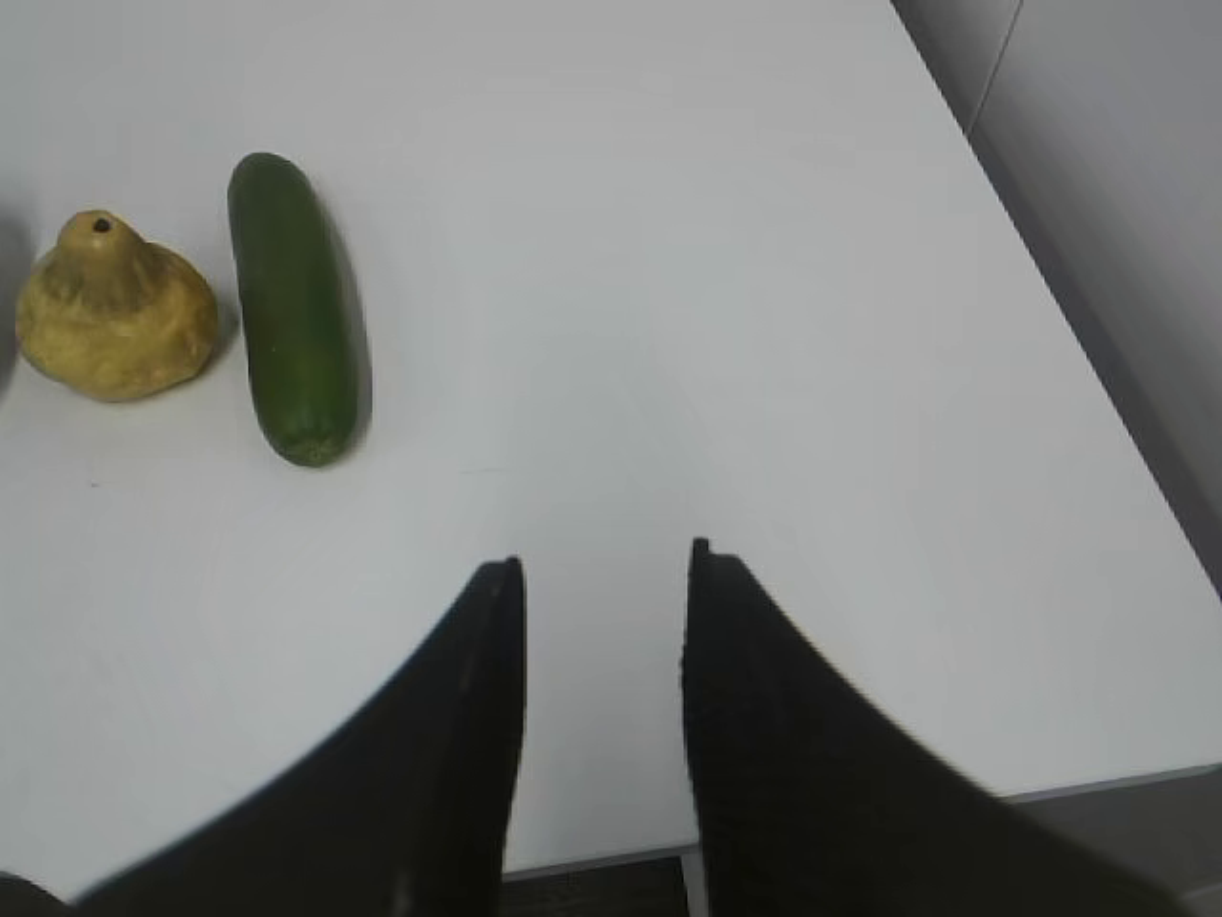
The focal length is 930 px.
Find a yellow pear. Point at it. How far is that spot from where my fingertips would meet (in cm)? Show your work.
Where the fingertips would meet: pixel (606, 620), depth ~ 12.1 cm
Yellow pear: pixel (117, 316), depth ~ 36.0 cm
Forward = object depth - fingertip depth = 36.0 - 12.1 = 23.9 cm
Right of the fingertips ~ -18.9 cm
Down from the fingertips ~ -6.7 cm
Total distance = sqrt(forward**2 + right**2 + down**2) = sqrt(23.9**2 + (-18.9)**2 + (-6.7)**2) = 31.2 cm
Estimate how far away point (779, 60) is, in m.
0.550
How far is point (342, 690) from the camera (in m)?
0.331
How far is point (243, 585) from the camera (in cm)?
35.3
